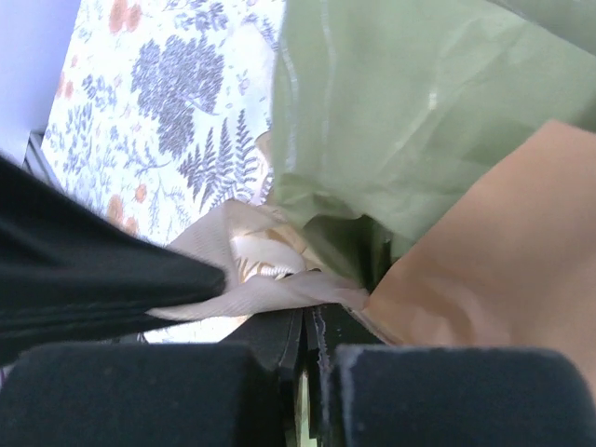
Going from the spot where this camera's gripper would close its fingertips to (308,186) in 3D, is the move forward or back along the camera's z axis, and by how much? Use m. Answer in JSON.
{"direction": "back", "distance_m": 0.021}

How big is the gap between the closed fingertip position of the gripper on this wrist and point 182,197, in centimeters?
22.1

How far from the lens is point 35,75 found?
1.912 ft

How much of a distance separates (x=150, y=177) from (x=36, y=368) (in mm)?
369

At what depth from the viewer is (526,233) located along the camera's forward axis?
3.60 inches

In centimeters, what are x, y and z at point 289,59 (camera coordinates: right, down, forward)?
(-0.3, -5.5, 13.6)

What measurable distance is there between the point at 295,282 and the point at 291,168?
3.6 centimetres

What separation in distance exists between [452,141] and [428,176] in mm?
10

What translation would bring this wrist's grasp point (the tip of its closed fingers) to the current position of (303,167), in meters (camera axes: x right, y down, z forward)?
(-0.001, -0.037, -0.024)

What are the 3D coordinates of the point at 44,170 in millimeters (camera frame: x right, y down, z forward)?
(-357, -74, 572)

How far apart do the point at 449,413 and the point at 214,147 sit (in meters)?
0.307

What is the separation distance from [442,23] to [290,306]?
8.0 centimetres

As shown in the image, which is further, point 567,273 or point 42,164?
point 42,164

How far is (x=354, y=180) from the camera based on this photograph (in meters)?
0.113

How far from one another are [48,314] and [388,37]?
0.103m

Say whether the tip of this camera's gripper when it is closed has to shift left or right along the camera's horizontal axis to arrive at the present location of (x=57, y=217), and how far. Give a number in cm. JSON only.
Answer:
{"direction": "left", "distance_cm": 6.8}

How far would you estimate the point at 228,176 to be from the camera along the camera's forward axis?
30.4 centimetres

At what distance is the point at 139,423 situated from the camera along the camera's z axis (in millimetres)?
30

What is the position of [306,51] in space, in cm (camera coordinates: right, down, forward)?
(0.3, -5.5, 12.9)

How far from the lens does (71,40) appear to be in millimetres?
533

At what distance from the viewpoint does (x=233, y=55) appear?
0.309 m

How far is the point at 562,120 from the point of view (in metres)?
0.090

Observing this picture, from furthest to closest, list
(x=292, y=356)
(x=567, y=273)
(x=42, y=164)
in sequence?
(x=42, y=164) > (x=567, y=273) > (x=292, y=356)

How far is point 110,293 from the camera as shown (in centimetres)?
8.6

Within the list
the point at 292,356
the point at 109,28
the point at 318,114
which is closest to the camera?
the point at 292,356

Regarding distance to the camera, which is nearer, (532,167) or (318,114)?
(532,167)
